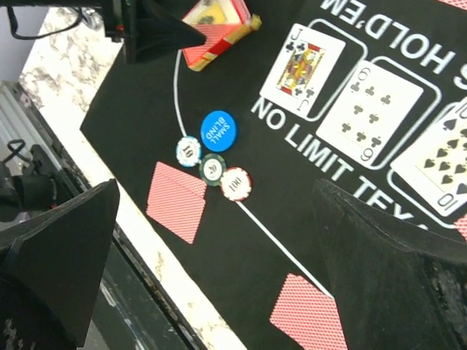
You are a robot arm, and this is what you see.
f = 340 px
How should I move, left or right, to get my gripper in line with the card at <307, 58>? right
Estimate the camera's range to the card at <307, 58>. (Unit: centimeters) 37 cm
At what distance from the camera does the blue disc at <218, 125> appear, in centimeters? 42 cm
